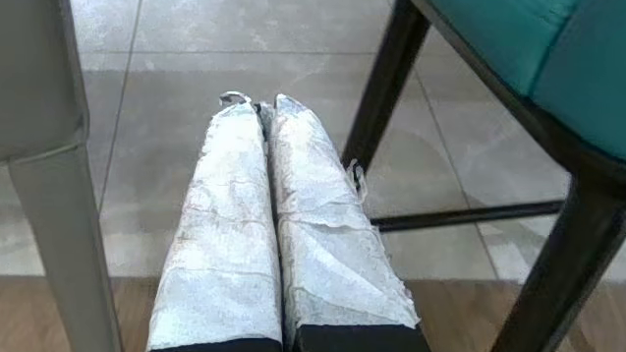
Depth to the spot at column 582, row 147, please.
Roughly 37.7 cm from the viewpoint.
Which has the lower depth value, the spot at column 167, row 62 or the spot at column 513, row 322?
The spot at column 513, row 322 is in front.
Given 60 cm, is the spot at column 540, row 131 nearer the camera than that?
yes
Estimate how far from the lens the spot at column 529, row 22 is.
37.3 cm from the camera.
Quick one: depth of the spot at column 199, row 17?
The depth is 148.9 cm.
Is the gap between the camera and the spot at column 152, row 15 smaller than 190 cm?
yes
